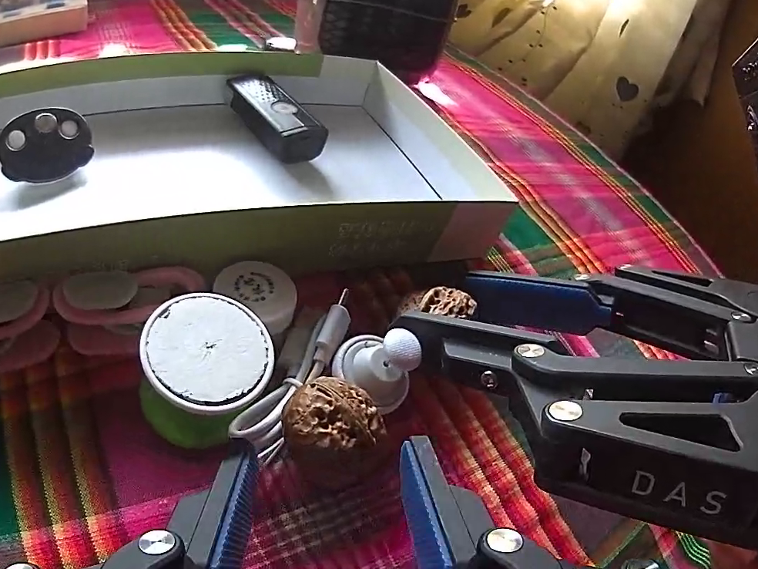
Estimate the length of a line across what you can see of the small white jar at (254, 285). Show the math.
Real size ≈ 2.7 cm
Edges: (228, 266), (294, 315)
Size in the image = √((294 - 228)² + (315 - 266)²) = 82 px
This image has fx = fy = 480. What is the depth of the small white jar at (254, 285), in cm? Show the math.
Distance from the camera = focal length · real size / size in the image = 480 · 2.7 / 82 = 15.8 cm
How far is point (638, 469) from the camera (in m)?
0.072
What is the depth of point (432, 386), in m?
0.164
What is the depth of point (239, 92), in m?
0.224
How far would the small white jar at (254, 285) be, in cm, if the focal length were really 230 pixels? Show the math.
Distance from the camera = focal length · real size / size in the image = 230 · 2.7 / 82 = 7.6 cm
